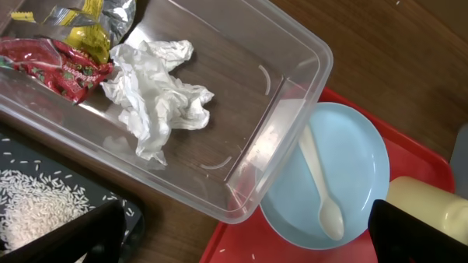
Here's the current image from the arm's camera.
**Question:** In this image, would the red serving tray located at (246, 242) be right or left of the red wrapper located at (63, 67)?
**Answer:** Right

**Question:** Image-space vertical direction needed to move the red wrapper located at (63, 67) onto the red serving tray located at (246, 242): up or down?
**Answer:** Down

